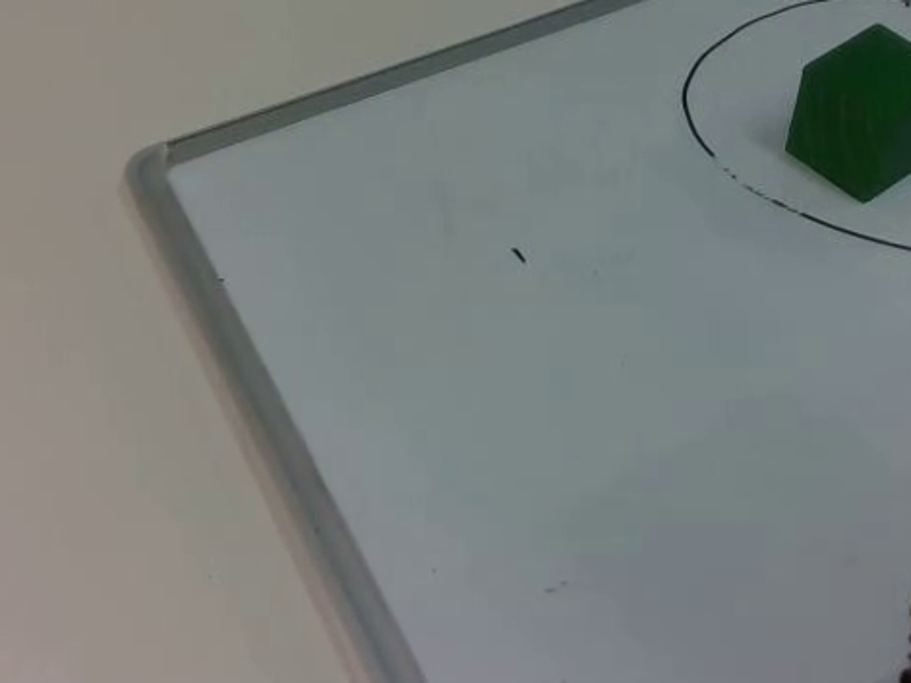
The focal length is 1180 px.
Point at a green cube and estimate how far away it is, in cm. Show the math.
Pixel: (871, 113)
Opposite edges: (828, 178), (910, 42)
Span in pixels = √((910 - 828)² + (178 - 42)²) = 159 px
Real span ≈ 6.8 cm
Distance from the camera = focal length × real span / span in pixels = 1180 × 6.8 / 159 = 50.5 cm
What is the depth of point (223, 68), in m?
0.62
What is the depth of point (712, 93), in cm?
60.0
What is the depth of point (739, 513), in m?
0.44
